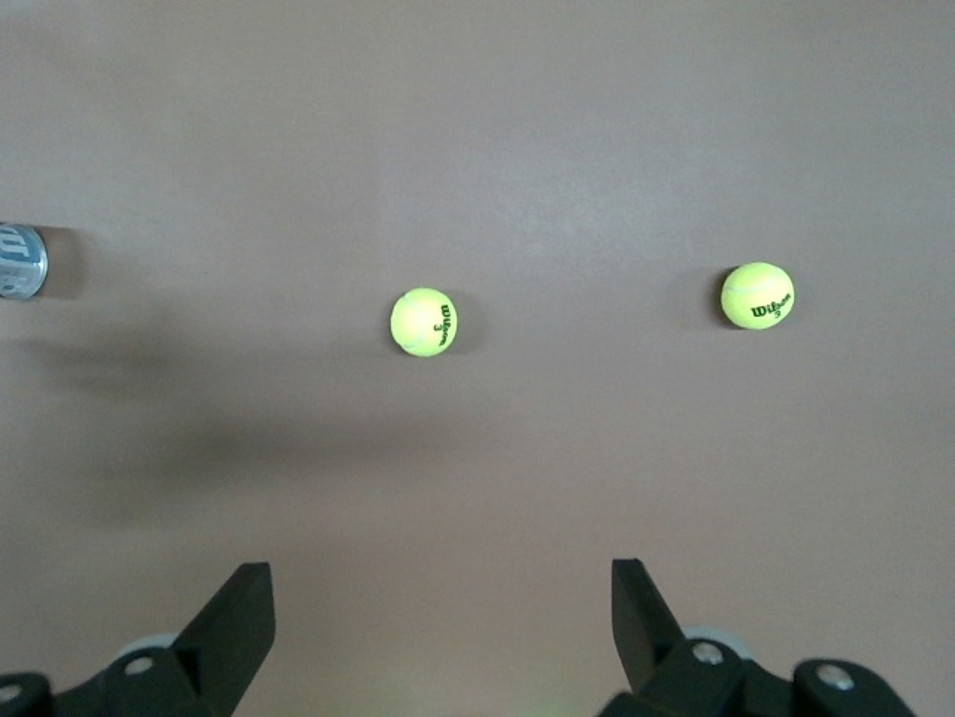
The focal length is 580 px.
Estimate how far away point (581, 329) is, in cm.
62.4
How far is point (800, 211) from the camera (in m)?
0.61
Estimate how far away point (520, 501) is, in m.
0.65
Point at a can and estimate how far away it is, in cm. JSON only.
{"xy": [21, 245], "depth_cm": 56.1}
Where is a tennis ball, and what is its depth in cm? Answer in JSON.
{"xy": [423, 314], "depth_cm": 55.7}
